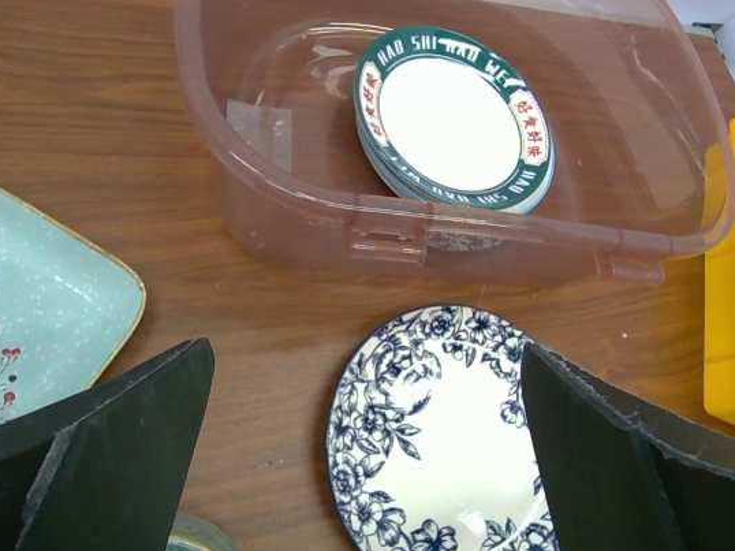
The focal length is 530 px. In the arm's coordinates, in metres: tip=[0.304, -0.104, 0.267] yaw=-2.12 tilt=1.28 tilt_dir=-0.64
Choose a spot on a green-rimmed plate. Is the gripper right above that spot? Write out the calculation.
Green-rimmed plate: pixel (454, 122)
Going straight down, the gripper lands at: (259, 446)
Offset right in the picture ≈ 0.146 m
Offset up in the picture ≈ 0.294 m
Picture right, in the arm's axes = (cos(yaw), sin(yaw)) = (cos(-2.12), sin(-2.12)) = (-0.522, -0.853)
Picture up, in the arm's axes = (-sin(yaw), cos(yaw)) = (0.853, -0.522)
Move = offset right * picture right + offset up * picture up = 0.146 * (-0.522, -0.853) + 0.294 * (0.853, -0.522) = (0.175, -0.278) m
Goal = tip + move = (0.304, -0.104) + (0.175, -0.278) = (0.479, -0.382) m
Distance to move = sqrt(0.175^2 + (-0.278)^2) = 0.328 m
Lined up (within 0.02 m)? 0.328 >= 0.02, so no
